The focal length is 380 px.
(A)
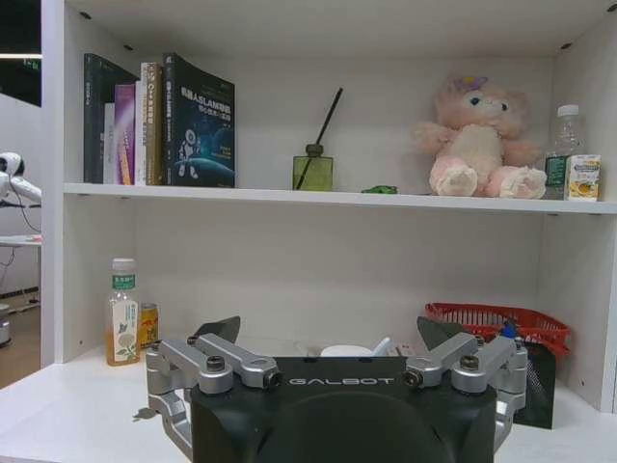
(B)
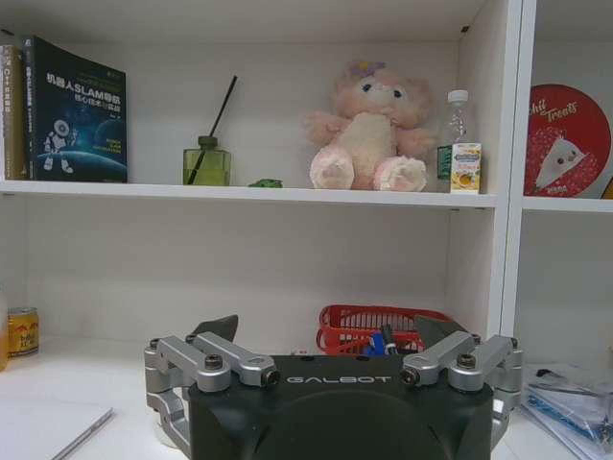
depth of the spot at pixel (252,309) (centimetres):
83
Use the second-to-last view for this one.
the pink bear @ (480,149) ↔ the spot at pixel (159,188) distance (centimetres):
61
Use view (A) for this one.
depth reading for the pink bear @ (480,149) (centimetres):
73
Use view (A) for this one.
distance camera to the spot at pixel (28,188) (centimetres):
251
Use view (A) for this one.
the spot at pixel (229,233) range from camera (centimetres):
92
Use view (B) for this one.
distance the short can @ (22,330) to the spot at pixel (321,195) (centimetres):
66
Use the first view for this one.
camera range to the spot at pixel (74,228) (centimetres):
73
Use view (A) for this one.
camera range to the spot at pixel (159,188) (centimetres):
68
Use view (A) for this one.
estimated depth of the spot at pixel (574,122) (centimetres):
69
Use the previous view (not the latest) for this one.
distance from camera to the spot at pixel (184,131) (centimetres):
75
